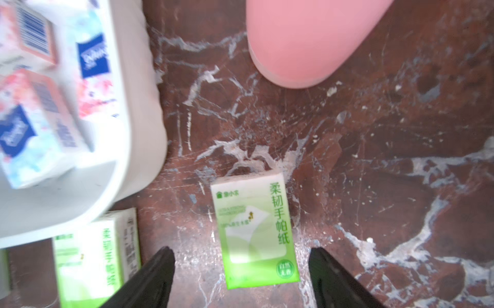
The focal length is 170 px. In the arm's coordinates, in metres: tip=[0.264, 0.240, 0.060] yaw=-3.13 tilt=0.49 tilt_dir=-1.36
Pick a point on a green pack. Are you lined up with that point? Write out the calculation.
Green pack: at (251, 201)
Where the gripper would land: (246, 232)
Gap right in the image ≈ 0.003 m
Gap up in the image ≈ 0.020 m
Image right, in the arm's axes = (cos(yaw), sin(yaw)) = (cos(-3.13), sin(-3.13)) = (-1.000, -0.012)
Image up, in the arm's axes = (-sin(yaw), cos(yaw)) = (0.012, -1.000)
Move = gap right × image right + gap up × image up = 0.003 × (-1.000, -0.012) + 0.020 × (0.012, -1.000) = (-0.003, -0.020) m
Goal = tip + move = (0.264, 0.240) + (-0.003, -0.020) = (0.261, 0.220) m
Distance to move = √((-0.003)² + (-0.020)²) = 0.02022 m
Lined up (within 0.02 m)? 0.02022 ≥ 0.02, so no
